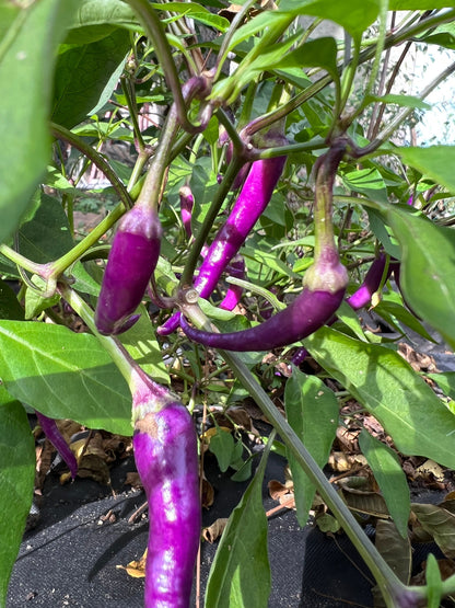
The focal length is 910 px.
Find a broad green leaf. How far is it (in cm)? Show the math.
Location: (310, 431)
Endpoints: (302, 527), (312, 376)
Span in pixels = √((312 - 302)² + (527 - 376)²) = 151 px
Real span ≈ 8.0 cm
Distance from the camera = focal length × real span / span in pixels = 910 × 8.0 / 151 = 48.2 cm
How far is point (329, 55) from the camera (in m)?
0.311
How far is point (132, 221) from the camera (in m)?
0.310
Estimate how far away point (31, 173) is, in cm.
21.5
